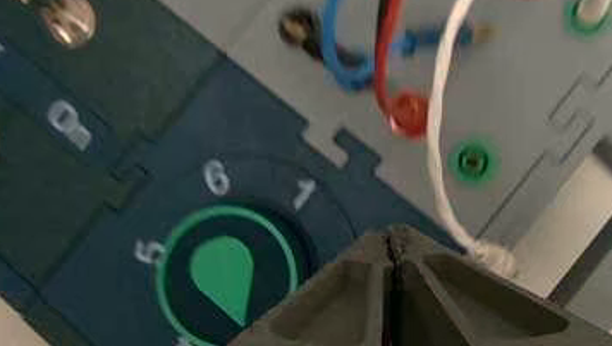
Question: Tell me the distance between the camera and the spot at pixel (604, 124).
Answer: Somewhere near 21.3 cm.

Question: Depth reading at the knob located at (226, 278)?
Answer: 21.4 cm.

Question: How far does the camera sit from the spot at pixel (564, 80)?
Answer: Maybe 21.5 cm.

Question: the depth at the spot at pixel (153, 78)?
Answer: I'd say 23.9 cm.

Question: Depth estimate for the spot at pixel (155, 33), please.
Answer: Roughly 23.9 cm from the viewpoint.

